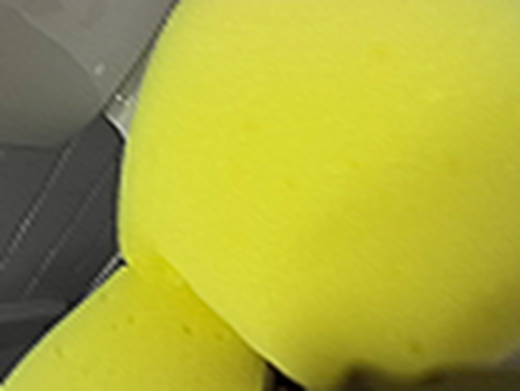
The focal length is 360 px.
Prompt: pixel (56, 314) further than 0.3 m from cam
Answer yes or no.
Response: yes

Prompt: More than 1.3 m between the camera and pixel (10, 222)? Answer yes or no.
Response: no

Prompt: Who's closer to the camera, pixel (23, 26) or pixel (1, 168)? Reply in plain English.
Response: Going with pixel (23, 26).

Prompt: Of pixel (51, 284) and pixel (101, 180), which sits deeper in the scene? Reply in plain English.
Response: That would be pixel (51, 284).

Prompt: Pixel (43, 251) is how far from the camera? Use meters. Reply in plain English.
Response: Close to 0.638 m.

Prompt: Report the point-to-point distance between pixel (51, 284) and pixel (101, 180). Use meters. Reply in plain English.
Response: I get 0.296 m.

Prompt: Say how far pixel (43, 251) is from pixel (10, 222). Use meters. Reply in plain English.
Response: My estimate is 0.111 m.

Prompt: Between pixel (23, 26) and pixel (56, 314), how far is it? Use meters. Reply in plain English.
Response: They're about 0.742 m apart.

